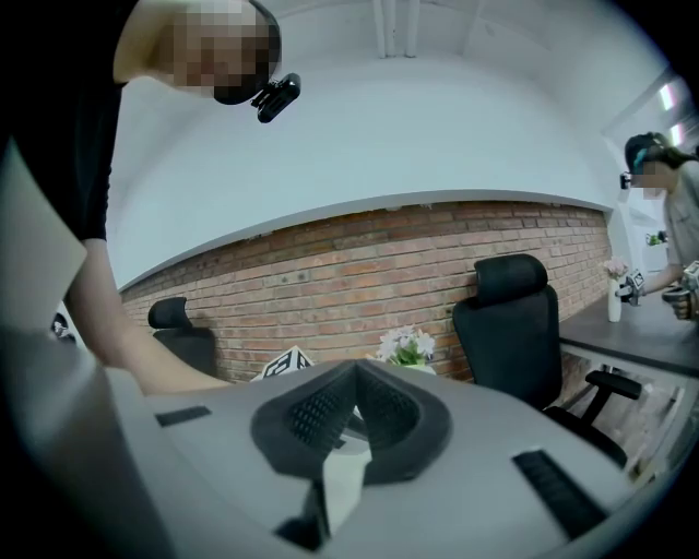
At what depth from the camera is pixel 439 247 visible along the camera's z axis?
0.670 m

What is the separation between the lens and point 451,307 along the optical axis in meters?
0.637

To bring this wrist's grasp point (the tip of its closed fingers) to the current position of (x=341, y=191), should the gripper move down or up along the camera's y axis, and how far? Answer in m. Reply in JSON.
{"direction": "up", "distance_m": 0.371}

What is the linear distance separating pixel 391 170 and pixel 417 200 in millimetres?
159

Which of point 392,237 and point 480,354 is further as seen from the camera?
point 392,237

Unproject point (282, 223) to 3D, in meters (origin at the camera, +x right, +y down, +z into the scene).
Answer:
(-0.304, -0.221, 0.657)

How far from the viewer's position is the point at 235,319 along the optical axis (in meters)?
0.747

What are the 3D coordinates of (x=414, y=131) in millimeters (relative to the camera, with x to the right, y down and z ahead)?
(278, -653, 584)

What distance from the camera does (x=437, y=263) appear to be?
26.12 inches

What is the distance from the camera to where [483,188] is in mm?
529

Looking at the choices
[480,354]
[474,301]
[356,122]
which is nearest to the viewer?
[480,354]

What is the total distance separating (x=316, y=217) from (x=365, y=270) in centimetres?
30.4

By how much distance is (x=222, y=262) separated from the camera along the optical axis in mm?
792

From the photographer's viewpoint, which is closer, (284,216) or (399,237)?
(284,216)

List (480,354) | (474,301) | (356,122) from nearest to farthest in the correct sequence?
1. (480,354)
2. (474,301)
3. (356,122)

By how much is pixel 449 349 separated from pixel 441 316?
15.7 centimetres

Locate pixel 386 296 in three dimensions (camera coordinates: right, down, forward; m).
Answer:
(0.136, 0.090, 0.675)

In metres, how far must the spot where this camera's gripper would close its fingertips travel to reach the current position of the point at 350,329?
0.597

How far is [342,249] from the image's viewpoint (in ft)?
2.350

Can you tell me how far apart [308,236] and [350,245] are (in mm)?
201

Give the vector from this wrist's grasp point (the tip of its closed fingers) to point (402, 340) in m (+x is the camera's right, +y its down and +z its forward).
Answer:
(0.187, 0.186, 0.460)

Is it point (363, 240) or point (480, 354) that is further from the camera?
point (363, 240)

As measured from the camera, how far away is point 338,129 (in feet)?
2.049

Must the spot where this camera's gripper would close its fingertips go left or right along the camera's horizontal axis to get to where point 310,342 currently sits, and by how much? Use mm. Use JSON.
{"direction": "left", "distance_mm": 182}

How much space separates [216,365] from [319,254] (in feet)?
2.982

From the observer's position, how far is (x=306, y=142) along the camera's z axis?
2.079ft

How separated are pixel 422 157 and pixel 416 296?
58.2 cm
